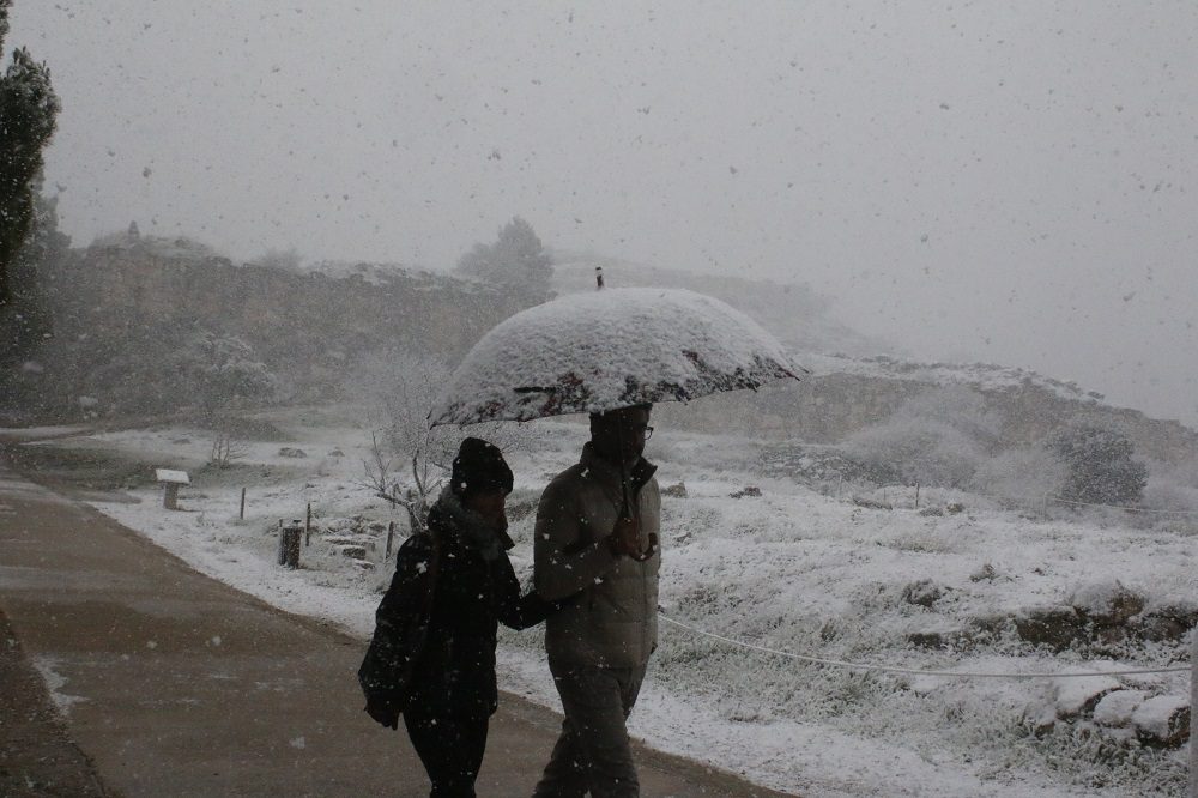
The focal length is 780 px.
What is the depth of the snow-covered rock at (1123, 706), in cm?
492.4
